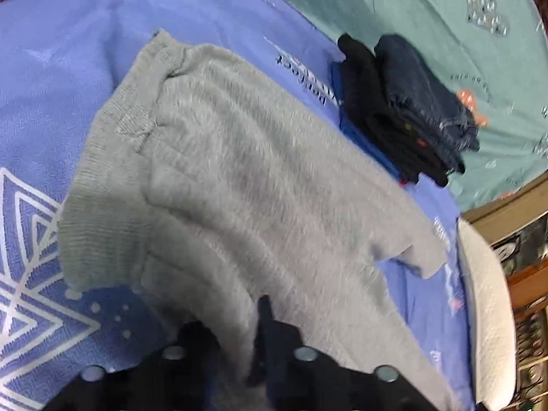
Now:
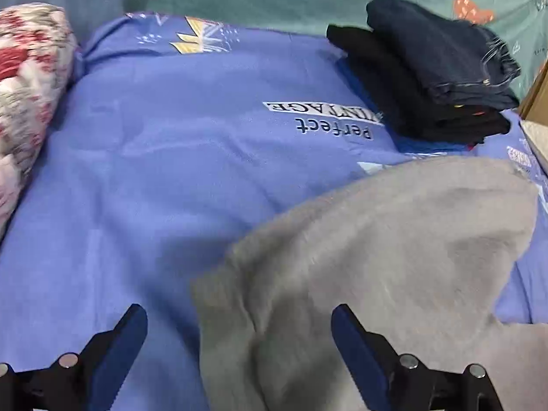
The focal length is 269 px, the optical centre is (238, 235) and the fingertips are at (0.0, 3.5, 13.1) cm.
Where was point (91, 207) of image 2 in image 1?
[108, 3]
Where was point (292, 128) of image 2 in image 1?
[271, 55]
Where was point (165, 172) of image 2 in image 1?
[168, 21]
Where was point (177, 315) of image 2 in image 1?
[117, 76]
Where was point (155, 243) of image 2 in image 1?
[134, 42]
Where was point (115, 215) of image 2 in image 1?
[120, 16]
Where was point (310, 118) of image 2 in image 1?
[288, 61]
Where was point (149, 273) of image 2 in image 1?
[117, 50]
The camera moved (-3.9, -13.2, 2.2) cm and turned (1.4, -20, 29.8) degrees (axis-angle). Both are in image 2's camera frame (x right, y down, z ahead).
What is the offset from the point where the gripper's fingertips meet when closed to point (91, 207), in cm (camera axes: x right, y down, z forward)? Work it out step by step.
Same point in image 1: (108, 3)
Lens distortion: too large to triangulate
Depth ~ 22.1 cm
Right of the camera ~ -13.6 cm
Down from the camera ~ -2.6 cm
From the fingertips = (right, down, depth) - fingertips = (-13.6, -2.6, 22.1) - (0.0, 3.5, 13.1) = (-13.6, -6.1, 9.0) cm
If I closed now, would that point be between the fingertips? no
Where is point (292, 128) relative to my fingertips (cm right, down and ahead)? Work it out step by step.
Same point in image 1: (271, 55)
Lens distortion: too large to triangulate
Depth ~ 27.0 cm
Right of the camera ~ 5.9 cm
Down from the camera ~ -11.5 cm
From the fingertips = (right, down, depth) - fingertips = (5.9, -11.5, 27.0) - (0.0, 3.5, 13.1) = (5.9, -15.0, 13.9) cm
If I closed now, would that point be between the fingertips? no
